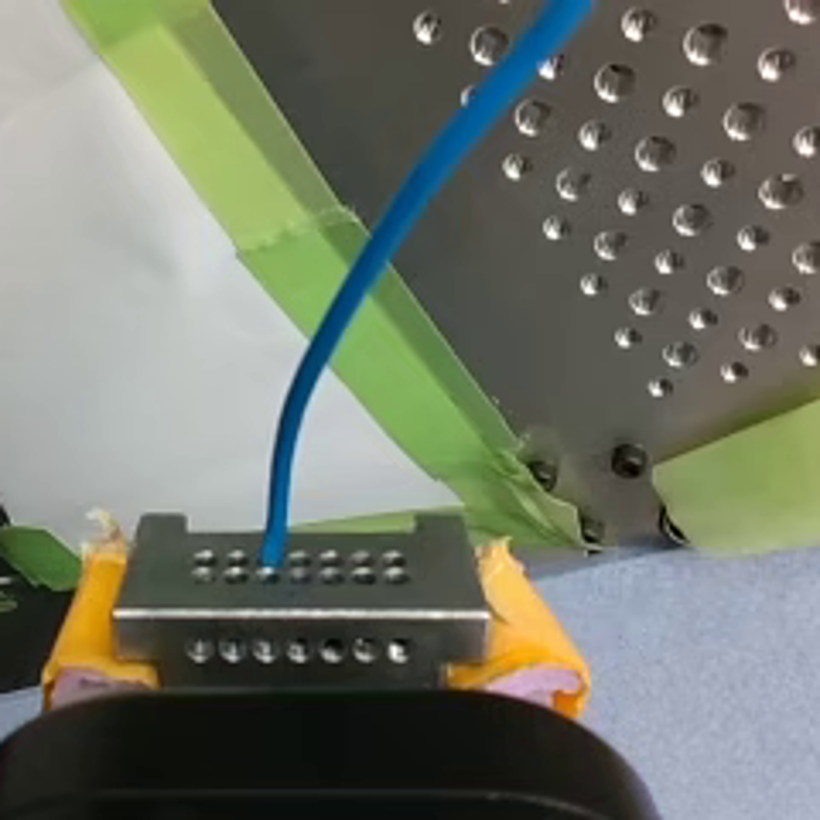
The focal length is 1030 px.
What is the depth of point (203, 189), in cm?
29.3
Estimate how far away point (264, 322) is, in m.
0.328
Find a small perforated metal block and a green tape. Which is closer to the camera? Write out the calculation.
Small perforated metal block: pixel (353, 616), depth ≈ 11.0 cm
Green tape: pixel (818, 480), depth ≈ 27.5 cm
Depths: 11.0 < 27.5
Closer to the camera: small perforated metal block
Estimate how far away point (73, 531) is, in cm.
51.3
